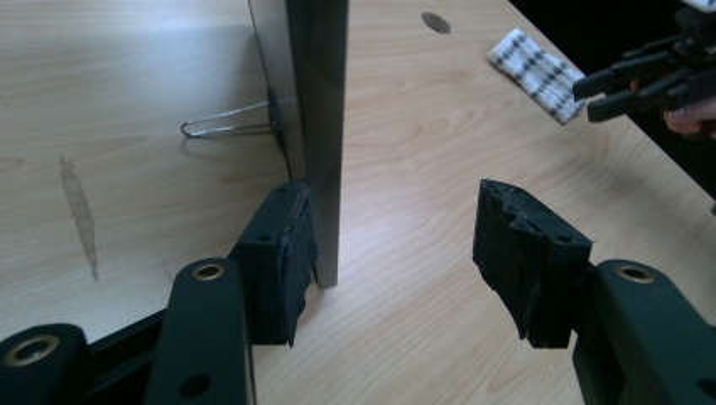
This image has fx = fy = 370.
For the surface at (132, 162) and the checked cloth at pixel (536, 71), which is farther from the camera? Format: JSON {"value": "checked cloth at pixel (536, 71)"}
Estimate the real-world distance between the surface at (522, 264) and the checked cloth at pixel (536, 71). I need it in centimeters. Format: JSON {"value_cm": 53.1}
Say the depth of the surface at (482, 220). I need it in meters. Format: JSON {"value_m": 0.100}
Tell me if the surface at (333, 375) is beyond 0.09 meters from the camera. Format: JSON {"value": true}
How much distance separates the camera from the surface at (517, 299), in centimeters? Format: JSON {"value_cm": 8.1}
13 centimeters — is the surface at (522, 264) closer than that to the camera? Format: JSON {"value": true}
